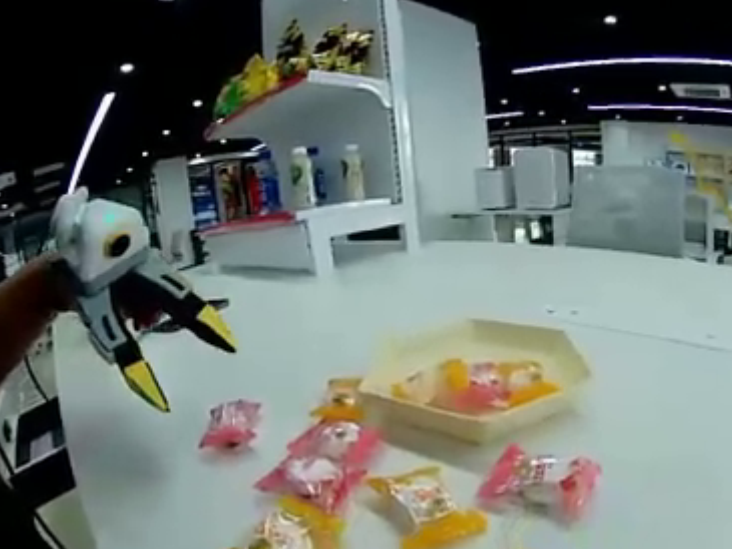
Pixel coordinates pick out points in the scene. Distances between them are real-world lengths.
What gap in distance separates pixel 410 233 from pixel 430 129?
2.026 metres

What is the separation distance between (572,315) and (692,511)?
395 mm

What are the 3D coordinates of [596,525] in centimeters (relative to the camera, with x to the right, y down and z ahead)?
(13.0, 13.9, 18.3)

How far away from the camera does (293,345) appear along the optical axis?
22.52 inches

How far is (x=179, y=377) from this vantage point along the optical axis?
513 mm

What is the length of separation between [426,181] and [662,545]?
9.822 ft

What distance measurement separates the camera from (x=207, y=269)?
1.593 m

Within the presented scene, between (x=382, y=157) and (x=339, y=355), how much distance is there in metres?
0.889

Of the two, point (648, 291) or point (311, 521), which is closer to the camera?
point (311, 521)

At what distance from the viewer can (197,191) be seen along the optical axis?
696.8 centimetres

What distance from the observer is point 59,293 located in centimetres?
34.5

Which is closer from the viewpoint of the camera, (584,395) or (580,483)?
(580,483)

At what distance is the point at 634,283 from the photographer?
2.203ft

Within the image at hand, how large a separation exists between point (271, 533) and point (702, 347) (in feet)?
1.606

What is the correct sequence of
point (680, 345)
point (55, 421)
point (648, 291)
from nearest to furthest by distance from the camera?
point (680, 345) → point (648, 291) → point (55, 421)

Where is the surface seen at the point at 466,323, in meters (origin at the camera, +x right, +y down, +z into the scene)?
(0.113, 0.055, 0.469)

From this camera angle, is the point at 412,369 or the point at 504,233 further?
the point at 504,233

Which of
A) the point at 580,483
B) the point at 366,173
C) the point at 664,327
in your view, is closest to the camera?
the point at 580,483

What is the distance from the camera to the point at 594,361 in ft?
1.288

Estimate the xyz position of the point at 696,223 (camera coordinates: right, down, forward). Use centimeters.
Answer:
(168.6, -36.2, 171.5)

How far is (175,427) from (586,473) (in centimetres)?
37.2

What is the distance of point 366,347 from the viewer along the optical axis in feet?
1.728

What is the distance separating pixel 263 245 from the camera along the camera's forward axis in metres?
1.228
